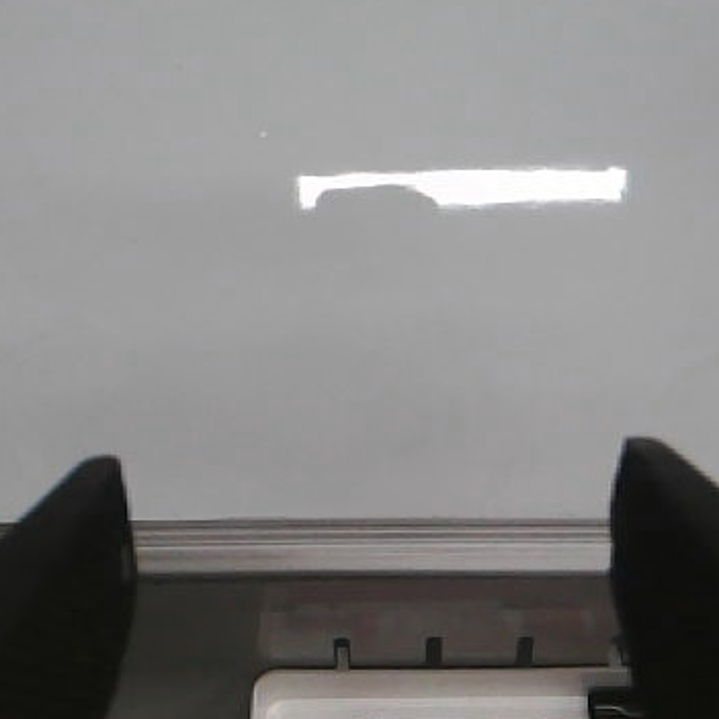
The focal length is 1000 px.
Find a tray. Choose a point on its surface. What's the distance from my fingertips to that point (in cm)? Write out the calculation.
Where the fingertips would meet: pixel (381, 519), depth ≈ 11.7 cm
Tray: pixel (326, 711), depth ≈ 43.7 cm
Ahead = object depth − fingertip depth = 43.7 − 11.7 = 32.0 cm
Right of the fingertips ≈ -2.2 cm
Down from the fingertips ≈ 16.9 cm
Distance = √(ahead² + right² + down²) = √(32.0² + (-2.2)² + 16.9²) = 36.3 cm
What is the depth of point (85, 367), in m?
0.33
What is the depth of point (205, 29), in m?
0.33
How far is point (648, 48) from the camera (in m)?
0.32
